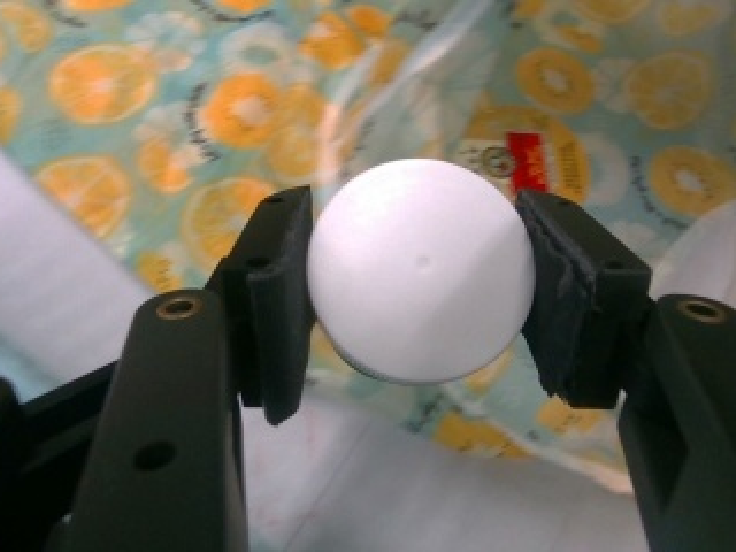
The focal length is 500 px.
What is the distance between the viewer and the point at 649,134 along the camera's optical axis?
0.927 ft

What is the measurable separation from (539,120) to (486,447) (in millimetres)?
162

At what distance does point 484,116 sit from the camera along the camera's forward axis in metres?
0.25

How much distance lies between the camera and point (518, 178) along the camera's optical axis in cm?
24.0

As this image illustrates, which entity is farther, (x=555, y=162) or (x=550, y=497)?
(x=555, y=162)

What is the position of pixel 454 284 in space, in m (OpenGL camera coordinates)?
(0.014, -0.001, -0.078)

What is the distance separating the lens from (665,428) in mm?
64

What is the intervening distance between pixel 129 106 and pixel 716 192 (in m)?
0.32

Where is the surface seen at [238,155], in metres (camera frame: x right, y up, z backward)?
(-0.066, 0.061, -0.256)

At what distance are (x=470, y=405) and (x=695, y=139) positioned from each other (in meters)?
0.21

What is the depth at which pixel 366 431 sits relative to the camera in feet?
0.71

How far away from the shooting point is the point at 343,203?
3.34 inches

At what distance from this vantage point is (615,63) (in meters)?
0.30

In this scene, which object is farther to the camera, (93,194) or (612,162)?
(612,162)

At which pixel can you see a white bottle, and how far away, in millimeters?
[419, 284], 78 millimeters

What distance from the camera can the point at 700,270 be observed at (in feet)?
0.84

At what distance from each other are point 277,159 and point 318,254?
18.8 centimetres

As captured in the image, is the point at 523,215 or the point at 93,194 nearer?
the point at 523,215
